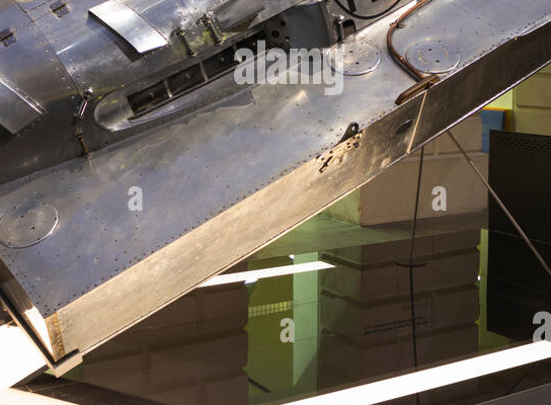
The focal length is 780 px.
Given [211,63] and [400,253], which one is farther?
[400,253]

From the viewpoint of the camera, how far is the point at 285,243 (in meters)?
8.08

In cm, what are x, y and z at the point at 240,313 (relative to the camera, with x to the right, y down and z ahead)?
(-21, 66, 489)

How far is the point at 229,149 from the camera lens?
3.17 meters

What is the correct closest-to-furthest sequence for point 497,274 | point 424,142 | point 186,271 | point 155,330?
point 186,271 < point 424,142 < point 155,330 < point 497,274

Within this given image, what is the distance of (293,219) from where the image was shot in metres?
3.36

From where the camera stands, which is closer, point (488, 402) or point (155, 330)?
point (488, 402)

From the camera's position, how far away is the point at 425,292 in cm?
529

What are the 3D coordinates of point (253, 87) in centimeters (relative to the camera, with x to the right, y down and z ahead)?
(-9, -50, 338)

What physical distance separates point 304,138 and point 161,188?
62 centimetres

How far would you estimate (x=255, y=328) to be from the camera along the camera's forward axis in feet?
15.1

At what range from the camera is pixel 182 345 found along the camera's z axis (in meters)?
4.39

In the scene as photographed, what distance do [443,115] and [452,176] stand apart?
5.99 metres

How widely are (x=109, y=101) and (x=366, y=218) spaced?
607 cm

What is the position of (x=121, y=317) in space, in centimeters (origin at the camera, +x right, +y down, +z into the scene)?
(-58, 43, 303)

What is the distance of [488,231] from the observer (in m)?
6.78

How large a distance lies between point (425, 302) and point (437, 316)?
10.2 inches

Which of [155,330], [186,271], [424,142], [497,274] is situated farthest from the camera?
[497,274]

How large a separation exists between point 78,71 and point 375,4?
1.44 m

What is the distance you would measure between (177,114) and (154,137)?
137 millimetres

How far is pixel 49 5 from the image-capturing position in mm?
3166

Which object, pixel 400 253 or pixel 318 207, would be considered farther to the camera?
pixel 400 253

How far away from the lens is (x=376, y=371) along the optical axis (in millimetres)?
3976
